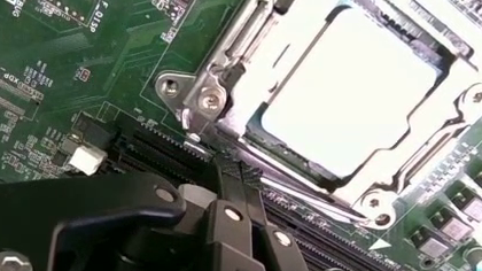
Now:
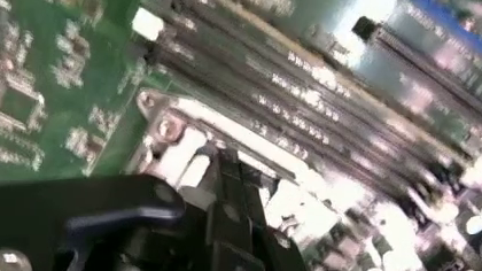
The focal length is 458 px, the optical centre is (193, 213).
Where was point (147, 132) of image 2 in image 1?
out of view
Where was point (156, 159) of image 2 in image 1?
[279, 12]
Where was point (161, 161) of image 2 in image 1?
[287, 14]
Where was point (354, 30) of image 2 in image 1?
out of view
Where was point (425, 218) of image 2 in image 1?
out of view
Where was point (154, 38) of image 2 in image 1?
out of view
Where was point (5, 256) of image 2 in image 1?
on the gripper
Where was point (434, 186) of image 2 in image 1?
out of view
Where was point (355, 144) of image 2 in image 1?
out of view
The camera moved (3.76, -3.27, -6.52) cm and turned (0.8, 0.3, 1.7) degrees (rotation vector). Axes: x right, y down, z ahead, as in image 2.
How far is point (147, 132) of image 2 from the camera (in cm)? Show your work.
Match in image 1: out of view, so can't triangulate
Depth by eye ≈ 18.9 cm
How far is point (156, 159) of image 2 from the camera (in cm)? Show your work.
Match in image 1: (279, 12)
Lens distortion: small
Corrected for the turn = (279, 12) rotated by (-0.8, -0.3, -1.7) degrees = (270, 17)
Parallax in y = 17 − 159 = -142 px
Pixels from centre = 17 − 213 = -196 px
Depth = (focal length × move down − pixels from centre × move ahead) ÷ parallax = (458 × (-3.27) − (-196) × (-6.52)) ÷ (-142) = (-1497.66 − 1277.92) ÷ (-142) = -2775.58 ÷ (-142) = 19.5 cm
